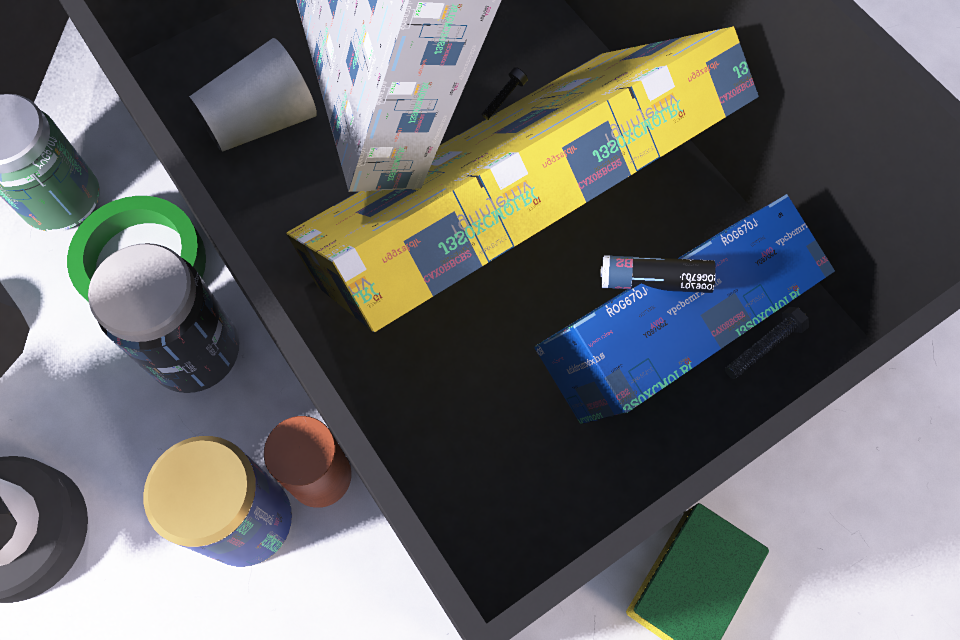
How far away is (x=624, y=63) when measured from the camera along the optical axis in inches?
25.09

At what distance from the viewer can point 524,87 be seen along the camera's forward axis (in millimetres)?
759

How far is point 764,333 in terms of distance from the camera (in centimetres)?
67.5

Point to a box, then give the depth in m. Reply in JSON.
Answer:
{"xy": [683, 323], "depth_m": 0.546}

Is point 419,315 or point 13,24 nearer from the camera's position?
point 419,315

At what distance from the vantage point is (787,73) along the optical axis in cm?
59.1

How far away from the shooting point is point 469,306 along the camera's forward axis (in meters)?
0.680

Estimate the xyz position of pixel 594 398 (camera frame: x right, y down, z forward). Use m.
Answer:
(0.073, 0.050, 0.549)

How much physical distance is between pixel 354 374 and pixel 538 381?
5.57 inches

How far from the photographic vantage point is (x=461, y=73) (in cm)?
48.3

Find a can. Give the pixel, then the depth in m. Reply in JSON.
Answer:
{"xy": [217, 502], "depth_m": 0.503}

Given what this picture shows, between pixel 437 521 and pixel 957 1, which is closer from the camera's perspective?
pixel 437 521

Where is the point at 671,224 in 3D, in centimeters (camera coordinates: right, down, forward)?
(15.9, -7.9, 71.0)

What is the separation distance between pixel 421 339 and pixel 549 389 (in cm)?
10.7

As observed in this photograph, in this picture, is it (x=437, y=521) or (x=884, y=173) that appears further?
(x=437, y=521)

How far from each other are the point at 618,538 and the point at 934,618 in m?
0.339

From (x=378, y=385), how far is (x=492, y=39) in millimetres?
341

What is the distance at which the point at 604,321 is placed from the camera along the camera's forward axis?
20.88 inches

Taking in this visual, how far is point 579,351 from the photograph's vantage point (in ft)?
1.751
